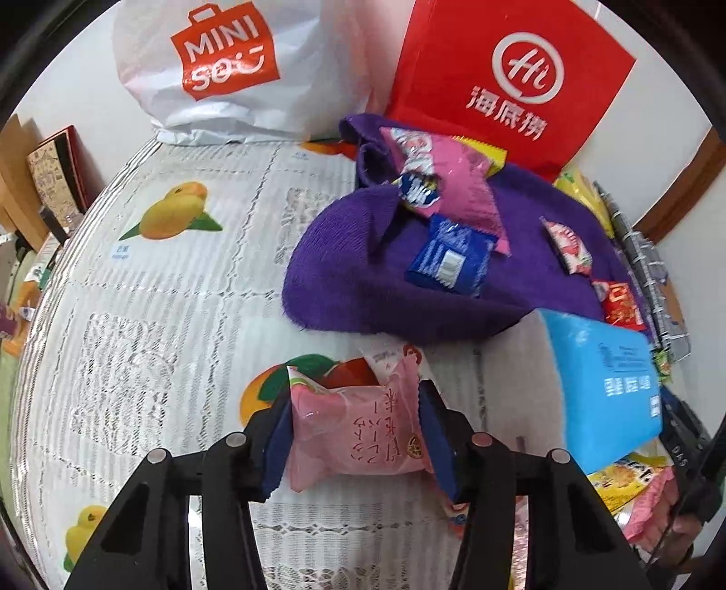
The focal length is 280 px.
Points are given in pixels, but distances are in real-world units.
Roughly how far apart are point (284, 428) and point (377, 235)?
0.118m

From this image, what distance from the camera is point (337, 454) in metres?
0.099

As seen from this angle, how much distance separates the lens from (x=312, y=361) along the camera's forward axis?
0.138m

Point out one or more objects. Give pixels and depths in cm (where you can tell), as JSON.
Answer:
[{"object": "lace tablecloth", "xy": [136, 318]}, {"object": "pink snack packet", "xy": [359, 431], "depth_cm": 10.2}]

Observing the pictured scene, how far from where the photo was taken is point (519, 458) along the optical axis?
0.069 m

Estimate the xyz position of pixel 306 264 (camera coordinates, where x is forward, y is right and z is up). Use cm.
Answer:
(13.0, -2.5, 2.4)

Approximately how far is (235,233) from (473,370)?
0.173 meters

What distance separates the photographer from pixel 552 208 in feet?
0.883

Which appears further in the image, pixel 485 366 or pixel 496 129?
pixel 496 129

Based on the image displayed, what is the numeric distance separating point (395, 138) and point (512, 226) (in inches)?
5.67

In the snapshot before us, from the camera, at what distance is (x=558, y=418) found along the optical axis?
90 millimetres

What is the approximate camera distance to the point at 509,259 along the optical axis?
0.670 ft

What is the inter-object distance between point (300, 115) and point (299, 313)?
0.639 feet

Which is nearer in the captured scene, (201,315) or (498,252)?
(201,315)

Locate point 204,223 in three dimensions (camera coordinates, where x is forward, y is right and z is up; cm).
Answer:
(16.7, -10.7, 6.4)

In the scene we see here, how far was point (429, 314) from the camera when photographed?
13.0cm

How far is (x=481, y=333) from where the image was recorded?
0.146 meters

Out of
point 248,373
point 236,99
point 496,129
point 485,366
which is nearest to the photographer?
point 248,373
